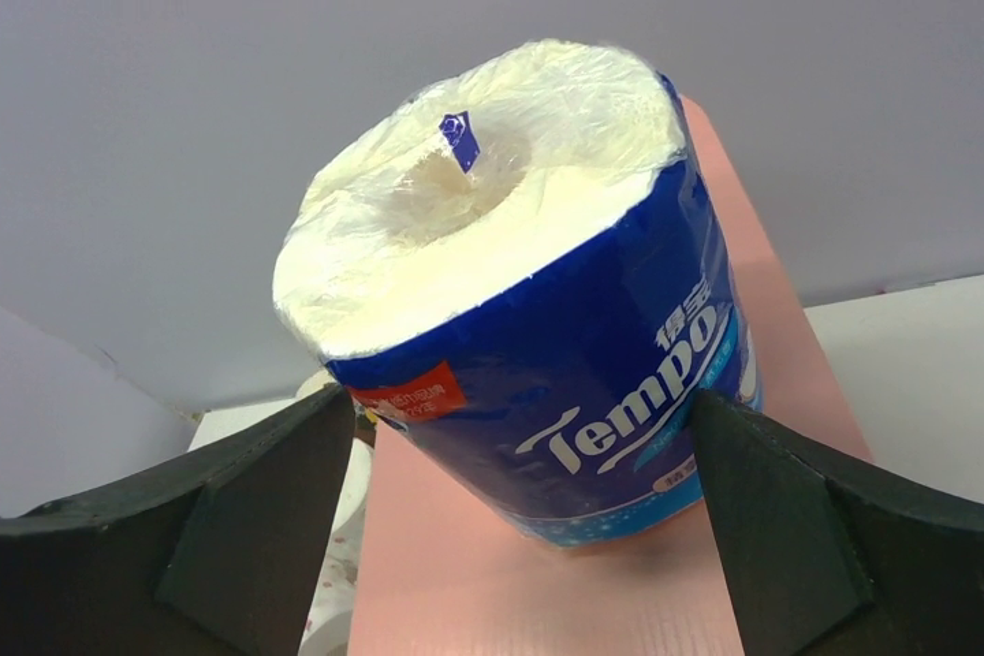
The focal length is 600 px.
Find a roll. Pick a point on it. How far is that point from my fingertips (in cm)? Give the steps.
Where the fingertips would meet: at (520, 400), depth ≈ 14.9 cm
Roll: at (502, 286), depth ≈ 10.5 cm
Ahead = object depth − fingertip depth = 10.5 − 14.9 = -4.4 cm
Right of the fingertips ≈ -0.2 cm
Down from the fingertips ≈ -2.5 cm
Total distance = √(ahead² + right² + down²) = √((-4.4)² + (-0.2)² + (-2.5)²) = 5.1 cm
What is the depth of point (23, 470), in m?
0.743
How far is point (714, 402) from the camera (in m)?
0.132
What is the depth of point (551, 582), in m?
0.188
